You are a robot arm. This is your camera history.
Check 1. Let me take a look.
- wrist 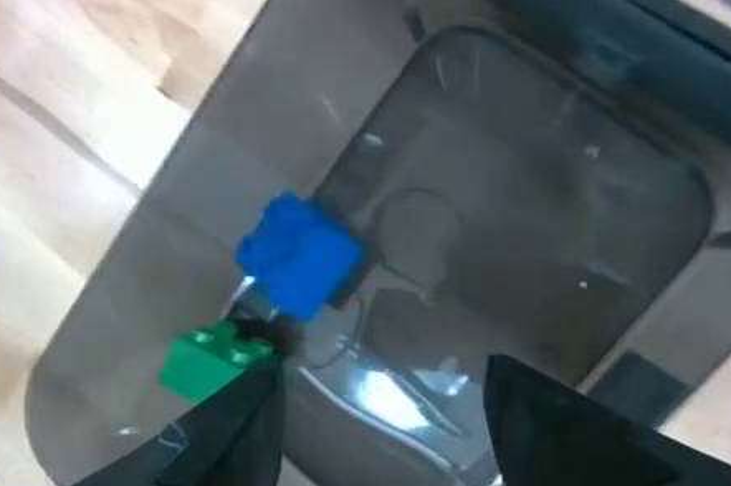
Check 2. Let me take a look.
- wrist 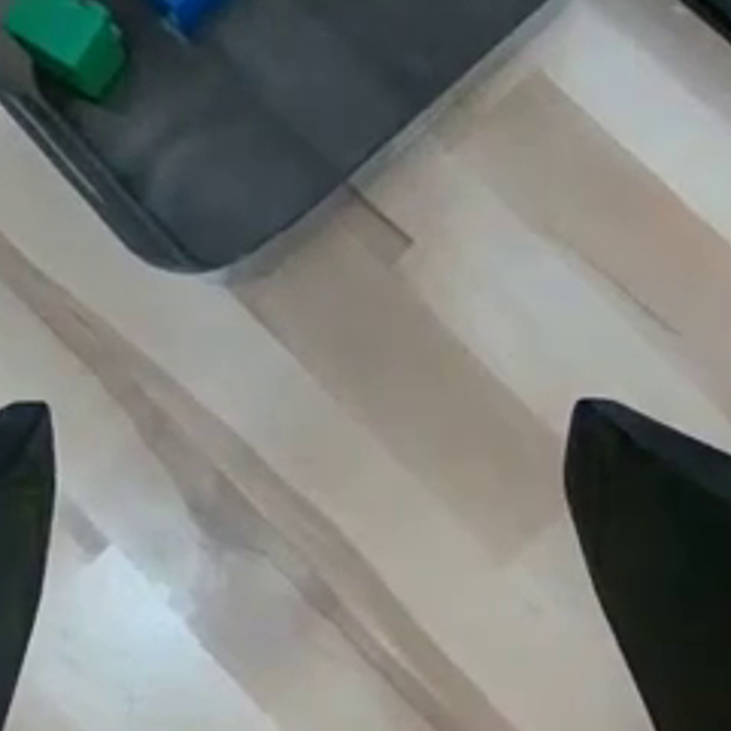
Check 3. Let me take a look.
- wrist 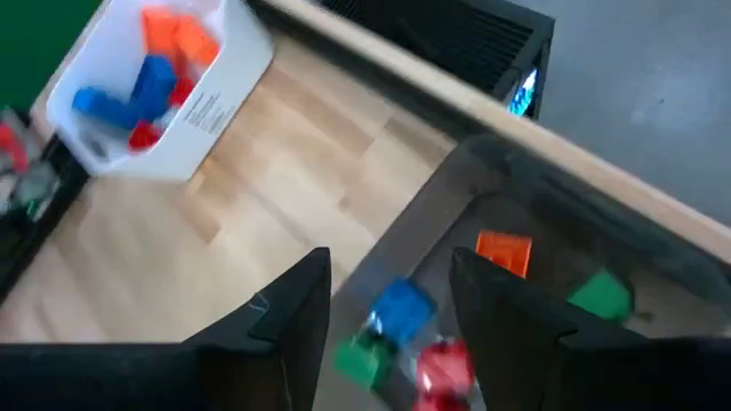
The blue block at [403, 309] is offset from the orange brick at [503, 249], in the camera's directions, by 0.062 metres left, 0.043 metres down and 0.018 metres forward.
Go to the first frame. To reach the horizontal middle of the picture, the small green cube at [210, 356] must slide right.
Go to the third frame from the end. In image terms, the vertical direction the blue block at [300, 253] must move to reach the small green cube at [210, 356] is down.
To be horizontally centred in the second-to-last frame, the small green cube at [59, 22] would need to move right.
